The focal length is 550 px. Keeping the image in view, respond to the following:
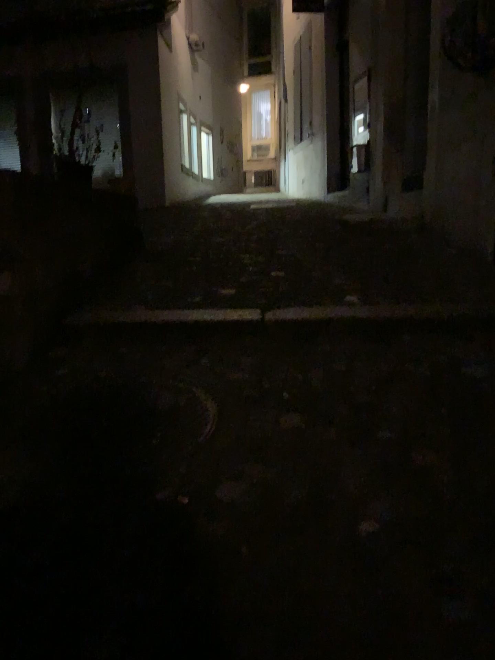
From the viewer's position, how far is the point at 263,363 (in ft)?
8.22

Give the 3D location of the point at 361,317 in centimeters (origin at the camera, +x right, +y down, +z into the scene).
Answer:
(63, -3, 300)

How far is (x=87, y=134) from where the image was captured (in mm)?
4391

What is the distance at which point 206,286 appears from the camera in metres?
3.55

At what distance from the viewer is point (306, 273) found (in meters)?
3.87

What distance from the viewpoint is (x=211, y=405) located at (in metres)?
2.17

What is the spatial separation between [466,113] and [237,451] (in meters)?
3.44

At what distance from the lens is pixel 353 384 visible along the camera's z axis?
91.1 inches

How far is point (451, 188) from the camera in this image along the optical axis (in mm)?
4379

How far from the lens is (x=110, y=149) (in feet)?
14.6

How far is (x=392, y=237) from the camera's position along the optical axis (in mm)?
4793

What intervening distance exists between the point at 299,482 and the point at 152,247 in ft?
10.5

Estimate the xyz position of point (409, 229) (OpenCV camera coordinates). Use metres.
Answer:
(1.47, -0.84, 4.93)

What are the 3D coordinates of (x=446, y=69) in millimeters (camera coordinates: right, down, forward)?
(1554, -1970, 4266)
